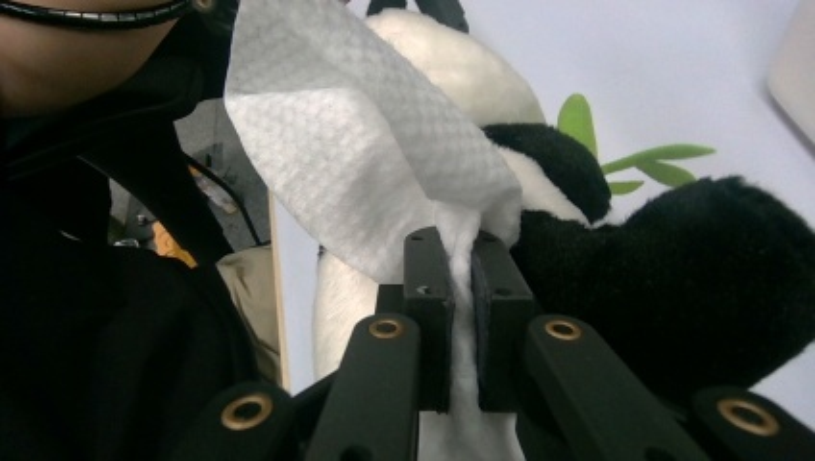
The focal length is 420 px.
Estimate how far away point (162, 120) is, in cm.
39.5
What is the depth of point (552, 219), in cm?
11.9
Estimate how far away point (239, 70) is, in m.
0.100
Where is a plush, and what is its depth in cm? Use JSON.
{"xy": [677, 277], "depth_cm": 9.0}
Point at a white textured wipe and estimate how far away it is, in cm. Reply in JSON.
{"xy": [381, 168], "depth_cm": 10.2}
